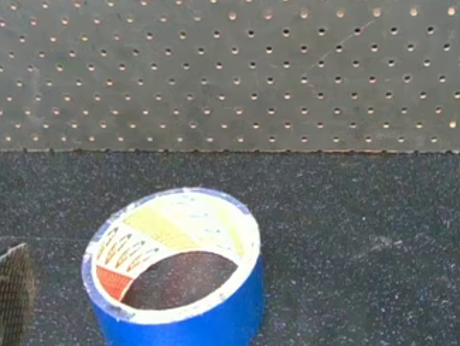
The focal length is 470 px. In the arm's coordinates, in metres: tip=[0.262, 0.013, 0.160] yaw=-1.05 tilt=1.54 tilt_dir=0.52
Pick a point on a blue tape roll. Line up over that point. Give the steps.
Blue tape roll: pixel (177, 272)
Going straight down, the gripper lands: below the image
Error right in the image ~ -0.058 m
Error up in the image ~ 0.126 m
Image right, in the arm's axes = (cos(yaw), sin(yaw)) = (cos(-1.05), sin(-1.05)) = (0.498, -0.867)
Image up, in the arm's axes = (-sin(yaw), cos(yaw)) = (0.867, 0.498)
Move = error right * image right + error up * image up = -0.058 * (0.498, -0.867) + 0.126 * (0.867, 0.498) = (0.080, 0.113) m
Goal = tip + move = (0.262, 0.013) + (0.080, 0.113) = (0.342, 0.126) m
Length of the move = sqrt(0.080**2 + 0.113**2) = 0.138 m
Lined up to begin with (within 0.02 m)? 0.138 >= 0.02, so no
